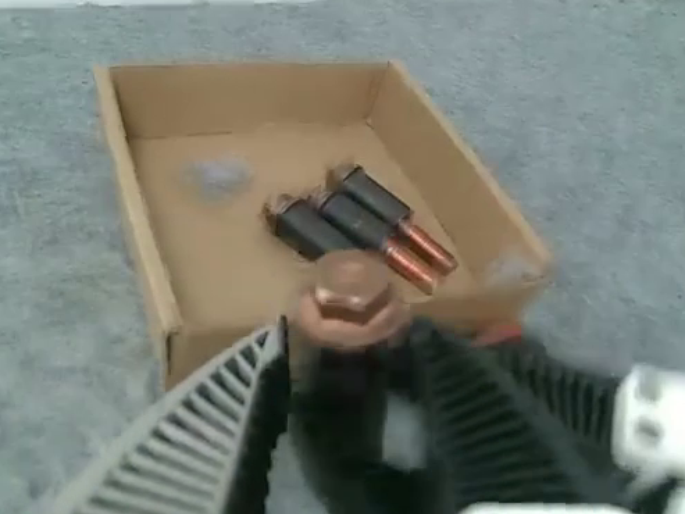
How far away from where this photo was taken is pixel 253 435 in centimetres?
9.5

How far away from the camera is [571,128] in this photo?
386 mm

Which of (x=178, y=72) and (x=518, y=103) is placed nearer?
(x=178, y=72)

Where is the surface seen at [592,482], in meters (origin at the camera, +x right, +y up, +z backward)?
(0.032, -0.029, -0.080)

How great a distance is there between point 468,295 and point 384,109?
0.497 ft

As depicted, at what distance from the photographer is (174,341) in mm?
186

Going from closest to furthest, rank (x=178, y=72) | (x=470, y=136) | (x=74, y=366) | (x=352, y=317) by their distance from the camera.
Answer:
(x=352, y=317) → (x=74, y=366) → (x=178, y=72) → (x=470, y=136)

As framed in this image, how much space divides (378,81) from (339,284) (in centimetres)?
25.3

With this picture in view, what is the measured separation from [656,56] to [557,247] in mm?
287

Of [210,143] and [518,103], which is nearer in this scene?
[210,143]

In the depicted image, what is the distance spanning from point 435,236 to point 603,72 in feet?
0.807

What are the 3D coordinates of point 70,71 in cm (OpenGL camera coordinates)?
(-14.5, 9.9, -34.1)

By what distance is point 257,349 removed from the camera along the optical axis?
0.367ft

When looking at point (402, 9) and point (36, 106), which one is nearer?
point (36, 106)

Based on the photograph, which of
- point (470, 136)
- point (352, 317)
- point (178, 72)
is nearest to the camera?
point (352, 317)

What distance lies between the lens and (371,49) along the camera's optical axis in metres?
0.420

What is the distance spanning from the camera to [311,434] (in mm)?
116

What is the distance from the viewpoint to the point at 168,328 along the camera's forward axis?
0.181 metres

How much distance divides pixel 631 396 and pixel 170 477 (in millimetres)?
82

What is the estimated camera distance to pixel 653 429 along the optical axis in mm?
110

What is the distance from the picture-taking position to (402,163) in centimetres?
33.1

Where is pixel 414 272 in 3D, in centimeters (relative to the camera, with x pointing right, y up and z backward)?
(3.1, -0.7, -26.6)

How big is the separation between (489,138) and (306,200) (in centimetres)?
14.3
